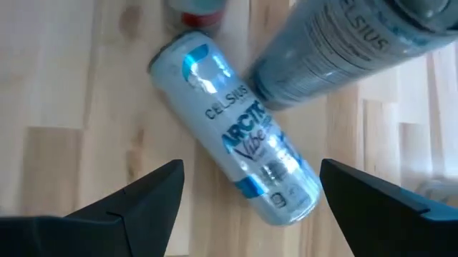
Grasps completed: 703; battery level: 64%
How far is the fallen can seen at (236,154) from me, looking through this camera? About 0.162 meters
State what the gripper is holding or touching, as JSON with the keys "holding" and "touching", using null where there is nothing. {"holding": null, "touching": null}
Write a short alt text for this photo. Drink cans on a wooden surface
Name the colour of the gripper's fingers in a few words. Black
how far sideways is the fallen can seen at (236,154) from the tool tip 0.009 meters left
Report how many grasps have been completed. 703 grasps
